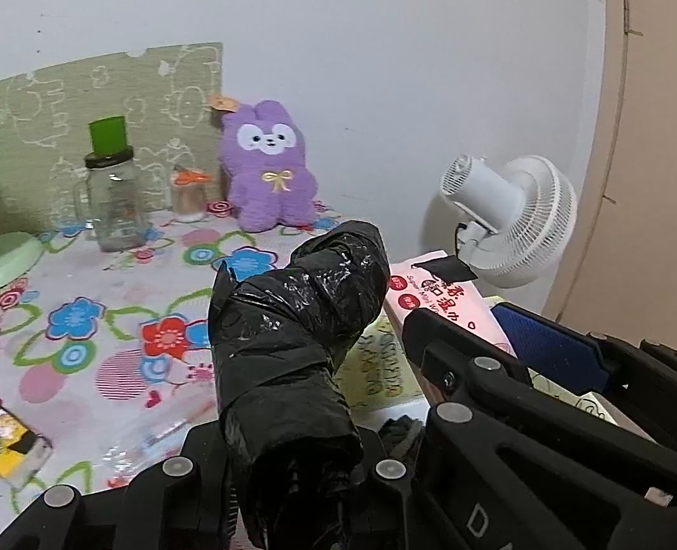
* **closest to lens, the fuzzy purple plush rabbit at pixel <271, 166> or the crinkly black plastic-wrapped roll at pixel <294, 350>:** crinkly black plastic-wrapped roll
* **distance camera to the point at <599, 184> (cm):** 96.5
* **the point at <219, 243> depth estimate (cm):** 52.4
* **nearer the camera, the point at <431, 61> or the point at <501, 332>:** point at <501, 332>
* **measured distance the crinkly black plastic-wrapped roll at pixel <294, 350> to the fuzzy purple plush rabbit at pixel <271, 166> (cm):** 50.3
* **the point at <456, 49> camera depth (cm):** 70.2
* **lens-to-point at <231, 411> distance (cm):** 7.1
